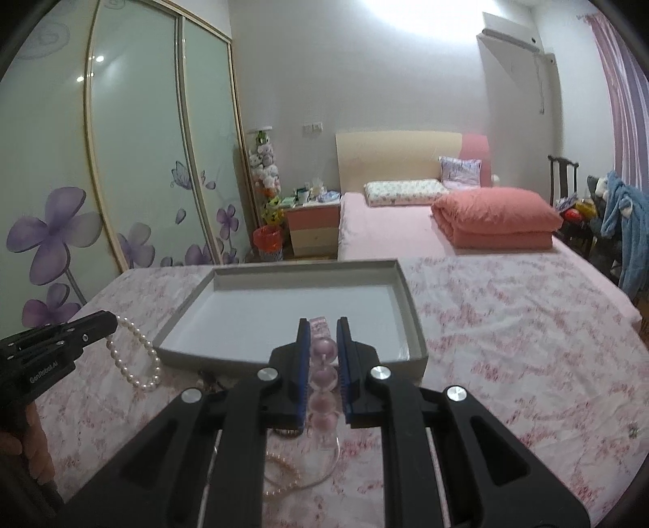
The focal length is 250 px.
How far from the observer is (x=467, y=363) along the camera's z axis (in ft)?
0.736

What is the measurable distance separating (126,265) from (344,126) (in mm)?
1962

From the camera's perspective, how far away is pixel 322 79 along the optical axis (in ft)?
5.802

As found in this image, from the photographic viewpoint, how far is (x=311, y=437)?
18.1cm

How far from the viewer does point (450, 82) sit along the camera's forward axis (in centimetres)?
161.1

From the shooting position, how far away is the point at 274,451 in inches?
6.64

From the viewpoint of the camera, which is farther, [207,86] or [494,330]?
[207,86]

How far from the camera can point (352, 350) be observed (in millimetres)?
95

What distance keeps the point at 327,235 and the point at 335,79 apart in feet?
4.674

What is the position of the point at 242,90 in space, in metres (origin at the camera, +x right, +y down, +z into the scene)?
(-0.761, -1.649, 1.844)

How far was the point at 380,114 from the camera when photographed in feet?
6.136

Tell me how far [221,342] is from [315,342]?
23.3 centimetres

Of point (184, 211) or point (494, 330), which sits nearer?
point (494, 330)

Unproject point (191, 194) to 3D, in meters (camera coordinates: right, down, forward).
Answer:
(-0.865, -0.465, 1.431)

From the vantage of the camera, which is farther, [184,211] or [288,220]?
[288,220]

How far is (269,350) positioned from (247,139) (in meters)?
2.225

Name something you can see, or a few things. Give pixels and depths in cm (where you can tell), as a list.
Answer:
- clear bangle [325, 463]
- floral cloth [507, 325]: 25.6 cm
- small pale bead strand [286, 464]
- pink bead bracelet [323, 378]

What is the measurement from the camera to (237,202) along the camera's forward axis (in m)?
2.040
